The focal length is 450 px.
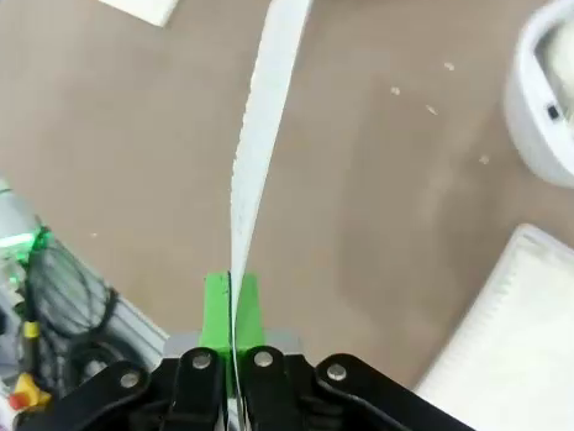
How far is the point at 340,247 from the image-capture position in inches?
17.53

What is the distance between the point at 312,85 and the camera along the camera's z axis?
0.446m

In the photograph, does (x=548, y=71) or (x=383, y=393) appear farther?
(x=548, y=71)

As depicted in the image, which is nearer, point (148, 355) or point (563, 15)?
point (563, 15)

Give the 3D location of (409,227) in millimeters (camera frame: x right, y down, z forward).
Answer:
(117, 12, 419)

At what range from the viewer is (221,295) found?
0.136 meters

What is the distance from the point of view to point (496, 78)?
378 mm

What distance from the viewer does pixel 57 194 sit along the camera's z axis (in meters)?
0.593

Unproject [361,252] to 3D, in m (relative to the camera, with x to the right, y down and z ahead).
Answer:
(0.073, 0.037, 0.437)

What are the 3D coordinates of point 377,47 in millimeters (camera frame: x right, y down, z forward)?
(90, -165, 418)

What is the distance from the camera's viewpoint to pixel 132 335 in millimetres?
733

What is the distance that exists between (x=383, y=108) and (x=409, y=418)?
1.215 ft

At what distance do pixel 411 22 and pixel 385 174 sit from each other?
0.154m

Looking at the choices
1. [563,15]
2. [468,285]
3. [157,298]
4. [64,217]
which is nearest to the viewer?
[563,15]

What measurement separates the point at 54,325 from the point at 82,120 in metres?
0.459

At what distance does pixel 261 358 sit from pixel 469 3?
0.409 m

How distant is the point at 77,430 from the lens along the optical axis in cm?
7.9

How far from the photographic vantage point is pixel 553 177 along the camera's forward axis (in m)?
0.329

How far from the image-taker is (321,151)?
44.7 cm

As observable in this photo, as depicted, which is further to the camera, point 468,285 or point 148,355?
point 148,355

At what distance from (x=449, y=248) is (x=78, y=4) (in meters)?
0.603

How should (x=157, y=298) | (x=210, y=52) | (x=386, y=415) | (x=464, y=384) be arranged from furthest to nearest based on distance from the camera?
1. (x=157, y=298)
2. (x=210, y=52)
3. (x=464, y=384)
4. (x=386, y=415)

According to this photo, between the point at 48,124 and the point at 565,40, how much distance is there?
0.648 m
